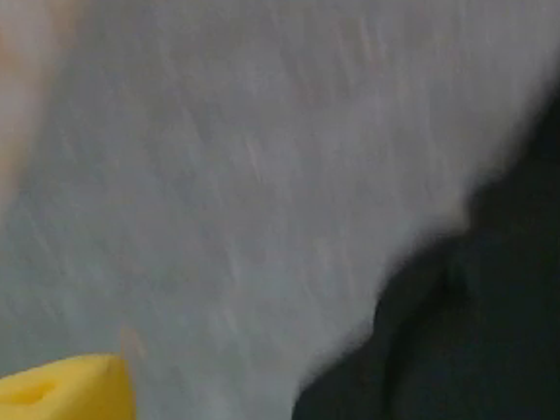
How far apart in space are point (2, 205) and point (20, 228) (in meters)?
0.03

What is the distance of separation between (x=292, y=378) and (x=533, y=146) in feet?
0.60

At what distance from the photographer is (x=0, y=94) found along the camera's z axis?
0.66 metres

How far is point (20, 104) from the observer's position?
2.207 ft

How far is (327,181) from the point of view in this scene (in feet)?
1.49

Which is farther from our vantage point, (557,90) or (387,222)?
(387,222)

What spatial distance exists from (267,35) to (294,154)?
9.5 centimetres

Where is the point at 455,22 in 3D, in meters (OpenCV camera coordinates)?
(0.103, -0.110, 0.431)

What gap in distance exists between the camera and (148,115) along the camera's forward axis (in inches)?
21.90

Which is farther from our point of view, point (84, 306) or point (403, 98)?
point (84, 306)

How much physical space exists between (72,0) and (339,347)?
395mm

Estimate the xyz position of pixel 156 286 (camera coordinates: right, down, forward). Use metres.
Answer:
(-0.076, 0.047, 0.508)

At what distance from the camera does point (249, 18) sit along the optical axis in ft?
1.73

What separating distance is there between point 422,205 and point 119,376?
0.33 meters

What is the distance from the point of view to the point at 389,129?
439mm

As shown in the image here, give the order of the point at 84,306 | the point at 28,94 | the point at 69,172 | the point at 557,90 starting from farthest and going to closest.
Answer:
the point at 28,94 > the point at 69,172 > the point at 84,306 > the point at 557,90

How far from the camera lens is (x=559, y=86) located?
384mm

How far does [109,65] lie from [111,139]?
65mm

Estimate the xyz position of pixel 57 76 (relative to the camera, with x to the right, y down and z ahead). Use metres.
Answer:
(-0.176, -0.108, 0.629)

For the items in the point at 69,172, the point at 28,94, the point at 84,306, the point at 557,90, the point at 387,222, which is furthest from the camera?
the point at 28,94

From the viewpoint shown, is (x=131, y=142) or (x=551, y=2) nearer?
(x=551, y=2)

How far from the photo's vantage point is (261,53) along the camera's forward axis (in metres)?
0.51

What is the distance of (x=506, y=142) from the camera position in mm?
395
